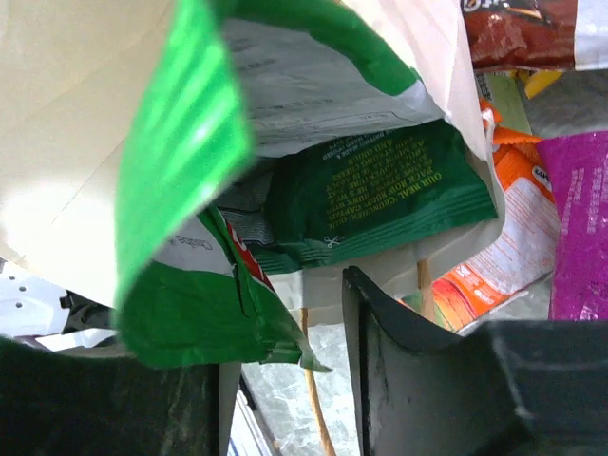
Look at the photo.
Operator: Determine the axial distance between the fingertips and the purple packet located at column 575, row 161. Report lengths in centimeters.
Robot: Roughly 6.0 cm
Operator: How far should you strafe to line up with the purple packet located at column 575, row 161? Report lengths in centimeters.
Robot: Right by 13.4 cm
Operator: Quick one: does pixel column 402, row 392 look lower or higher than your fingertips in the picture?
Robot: Lower
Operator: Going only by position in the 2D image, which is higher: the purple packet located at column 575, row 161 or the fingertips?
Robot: The purple packet located at column 575, row 161
